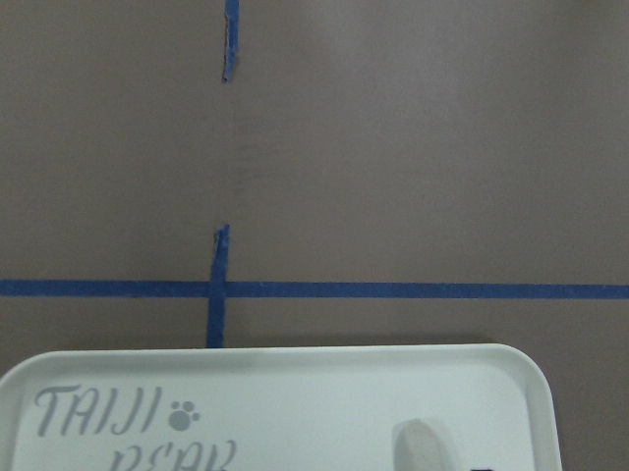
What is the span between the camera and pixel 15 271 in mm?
254

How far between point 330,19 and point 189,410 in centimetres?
26.8

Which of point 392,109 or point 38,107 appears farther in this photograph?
point 392,109

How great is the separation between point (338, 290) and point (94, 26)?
0.23 m

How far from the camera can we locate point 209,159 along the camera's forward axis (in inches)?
11.34

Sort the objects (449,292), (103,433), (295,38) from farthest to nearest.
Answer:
(295,38)
(449,292)
(103,433)

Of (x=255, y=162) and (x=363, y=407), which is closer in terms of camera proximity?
(x=363, y=407)

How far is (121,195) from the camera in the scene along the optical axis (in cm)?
27.4

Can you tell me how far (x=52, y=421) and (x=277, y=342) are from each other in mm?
122

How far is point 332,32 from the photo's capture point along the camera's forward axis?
31.6 cm

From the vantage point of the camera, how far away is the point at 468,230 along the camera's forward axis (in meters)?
0.30

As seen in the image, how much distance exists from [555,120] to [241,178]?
23.6 centimetres

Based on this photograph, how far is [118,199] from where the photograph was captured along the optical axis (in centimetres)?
27.3

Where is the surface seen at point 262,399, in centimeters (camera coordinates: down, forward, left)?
(8.9, 25.2, 2.9)

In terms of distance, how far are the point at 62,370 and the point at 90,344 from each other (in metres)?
0.02

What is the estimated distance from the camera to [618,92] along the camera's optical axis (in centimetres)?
35.2

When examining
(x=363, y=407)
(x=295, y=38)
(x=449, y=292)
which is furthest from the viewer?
(x=295, y=38)

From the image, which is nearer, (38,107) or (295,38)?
(38,107)

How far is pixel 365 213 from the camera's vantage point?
295 mm

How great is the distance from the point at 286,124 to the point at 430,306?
0.15 meters

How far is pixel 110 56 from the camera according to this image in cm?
28.7

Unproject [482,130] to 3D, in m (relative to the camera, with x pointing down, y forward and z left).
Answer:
(-0.076, 0.325, -0.119)

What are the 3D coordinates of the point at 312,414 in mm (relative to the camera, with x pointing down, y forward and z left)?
(98, 254, 2)
